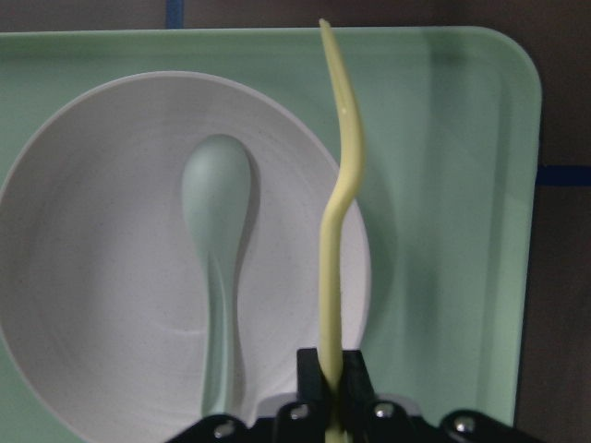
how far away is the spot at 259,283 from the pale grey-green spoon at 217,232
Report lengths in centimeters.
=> 3.6 cm
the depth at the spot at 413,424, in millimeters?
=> 109 mm
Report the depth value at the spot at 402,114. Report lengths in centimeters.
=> 21.7 cm
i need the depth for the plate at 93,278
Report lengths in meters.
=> 0.241 m
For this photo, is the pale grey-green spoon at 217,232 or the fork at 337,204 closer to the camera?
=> the fork
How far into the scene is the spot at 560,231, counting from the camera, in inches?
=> 8.3 in
